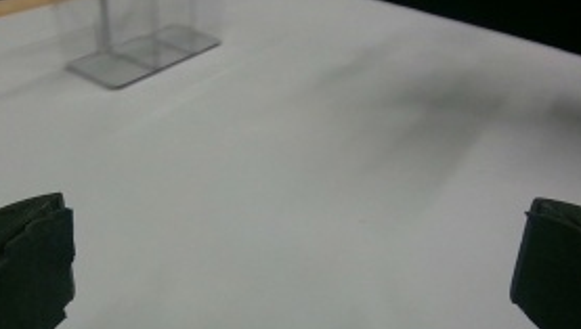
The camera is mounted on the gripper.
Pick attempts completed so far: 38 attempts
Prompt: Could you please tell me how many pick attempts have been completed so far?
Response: 38 attempts

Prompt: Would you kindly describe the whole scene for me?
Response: A mostly bare, pale surface fills the view, with soft shadows towards the right. A transparent object with upright parts and a flat base stands near the top left, and a black area shows at the top right. Two dark gripper fingers reach in from the lower left and right edges.

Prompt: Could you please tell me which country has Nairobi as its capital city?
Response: Kenya

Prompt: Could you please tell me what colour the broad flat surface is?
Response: The surface is white or pale grey.

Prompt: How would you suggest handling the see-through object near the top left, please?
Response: Grip it gently by a firm edge and lift it slowly, so it doesn't get scratched or knocked over.

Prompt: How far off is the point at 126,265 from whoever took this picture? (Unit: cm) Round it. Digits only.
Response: 20

